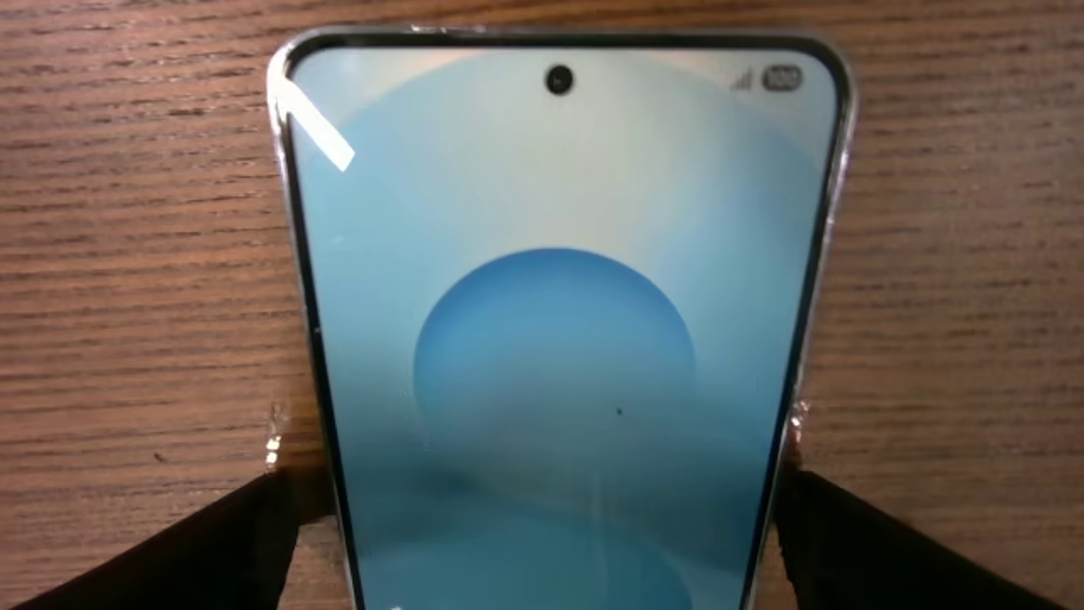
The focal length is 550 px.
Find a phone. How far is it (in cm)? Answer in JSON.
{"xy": [563, 187], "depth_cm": 7.3}
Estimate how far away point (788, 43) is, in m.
0.071
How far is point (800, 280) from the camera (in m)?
0.080
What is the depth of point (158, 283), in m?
0.082
